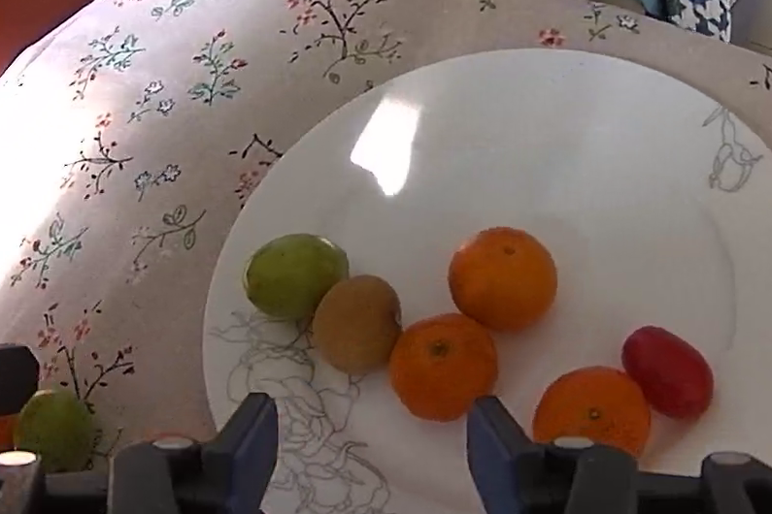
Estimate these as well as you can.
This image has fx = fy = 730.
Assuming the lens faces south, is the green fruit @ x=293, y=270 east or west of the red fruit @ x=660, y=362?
east
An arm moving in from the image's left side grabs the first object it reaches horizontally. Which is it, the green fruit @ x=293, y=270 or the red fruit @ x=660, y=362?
the green fruit
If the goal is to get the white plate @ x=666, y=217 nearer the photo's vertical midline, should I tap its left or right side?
right
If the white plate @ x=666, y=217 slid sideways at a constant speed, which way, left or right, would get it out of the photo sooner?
right
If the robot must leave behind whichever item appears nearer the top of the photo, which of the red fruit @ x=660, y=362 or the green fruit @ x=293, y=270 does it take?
the red fruit
